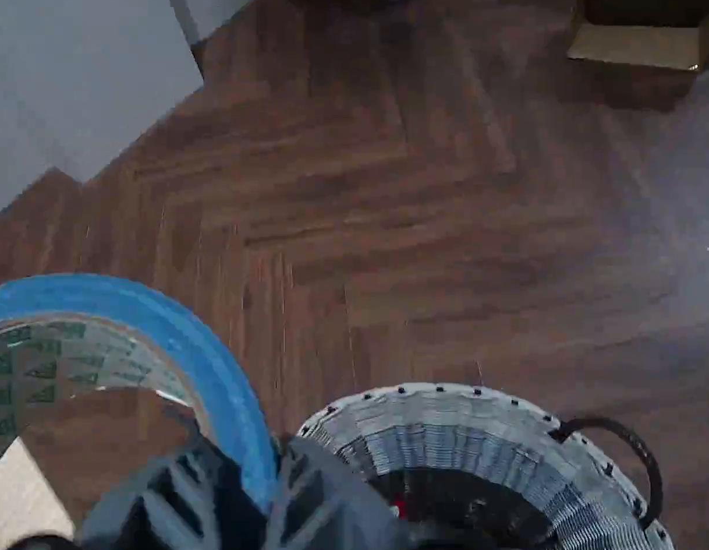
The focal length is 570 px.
* **Euclidean point <71, 220>–the blue tape roll at <21, 309>:** 149 centimeters
* **point <499, 304> rearward offset from the blue tape roll at <21, 309>:** 97 centimeters
* **d(point <59, 70>, point <282, 3>):** 85 centimeters
* **less depth (point <71, 220> vs point <706, 169>):** Point <706, 169>
* **farther one between point <694, 301> and point <59, 70>:** Point <59, 70>
* **point <282, 3> depth (from camera):** 187 centimeters
